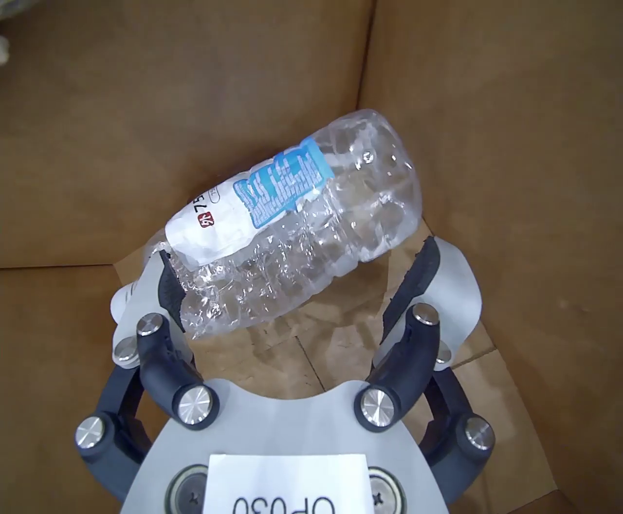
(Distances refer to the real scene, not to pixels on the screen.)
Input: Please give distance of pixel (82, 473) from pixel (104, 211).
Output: 5.5 in
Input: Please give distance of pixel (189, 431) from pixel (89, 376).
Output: 5.3 in
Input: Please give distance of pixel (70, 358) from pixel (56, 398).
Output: 0.9 in
